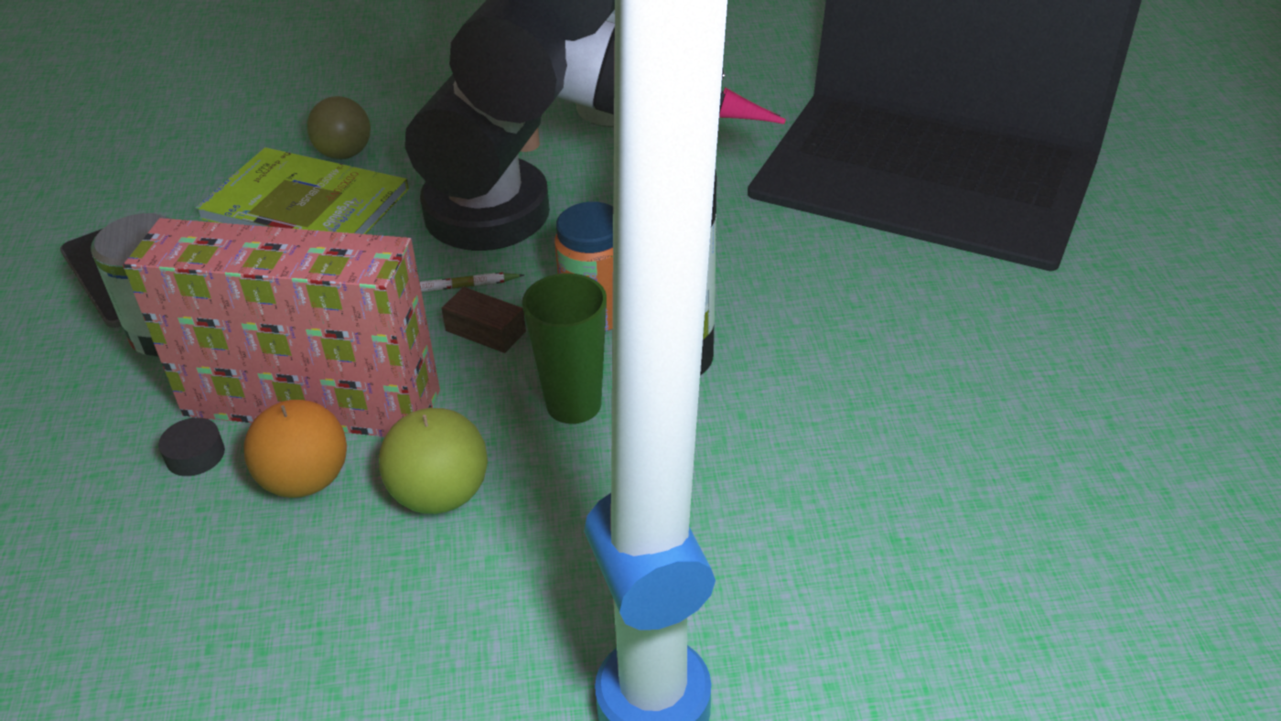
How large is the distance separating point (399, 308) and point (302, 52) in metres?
0.71

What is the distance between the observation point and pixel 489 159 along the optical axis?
1113mm

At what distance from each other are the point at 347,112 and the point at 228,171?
0.15 m

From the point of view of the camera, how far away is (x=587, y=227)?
3.381 feet

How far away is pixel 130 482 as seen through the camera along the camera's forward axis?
0.97 m

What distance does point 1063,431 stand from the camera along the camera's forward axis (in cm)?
98.3

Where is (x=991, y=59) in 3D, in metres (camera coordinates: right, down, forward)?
(0.367, -0.315, 1.264)

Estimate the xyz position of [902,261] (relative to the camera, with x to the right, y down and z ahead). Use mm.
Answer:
(251, -95, 1155)

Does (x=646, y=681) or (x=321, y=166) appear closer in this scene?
(x=646, y=681)

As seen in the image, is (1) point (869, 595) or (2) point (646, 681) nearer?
(2) point (646, 681)

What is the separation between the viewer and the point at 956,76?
1288 mm

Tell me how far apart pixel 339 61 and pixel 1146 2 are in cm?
101.7

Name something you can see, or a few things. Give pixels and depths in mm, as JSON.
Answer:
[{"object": "pen", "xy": [467, 281], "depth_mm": 1137}, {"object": "cup", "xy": [568, 345], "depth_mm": 935}]

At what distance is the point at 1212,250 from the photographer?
1154 mm

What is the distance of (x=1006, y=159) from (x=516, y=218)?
0.51 meters

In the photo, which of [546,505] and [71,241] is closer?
[546,505]

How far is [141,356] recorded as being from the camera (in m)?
1.08

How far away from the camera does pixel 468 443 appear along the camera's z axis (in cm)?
90.3
